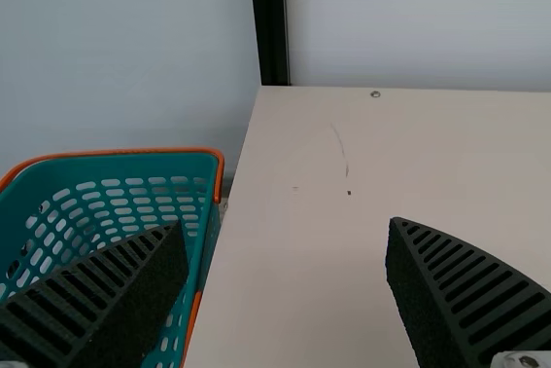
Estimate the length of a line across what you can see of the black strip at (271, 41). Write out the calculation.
Physical span ≈ 4.0 cm
Edges: (258, 42), (287, 40)
Span in the image = √((287 - 258)² + (42 - 40)²) = 29 px
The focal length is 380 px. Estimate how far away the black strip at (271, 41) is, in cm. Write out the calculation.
Depth = focal length · physical span / span in the image = 380 · 4.0 / 29 = 52.4 cm
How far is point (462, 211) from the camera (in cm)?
39.0
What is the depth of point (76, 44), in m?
0.572
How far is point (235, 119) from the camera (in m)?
0.658
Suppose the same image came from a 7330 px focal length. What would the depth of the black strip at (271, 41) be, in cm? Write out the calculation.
Depth = focal length · physical span / span in the image = 7330 · 4.0 / 29 = 1011.0 cm
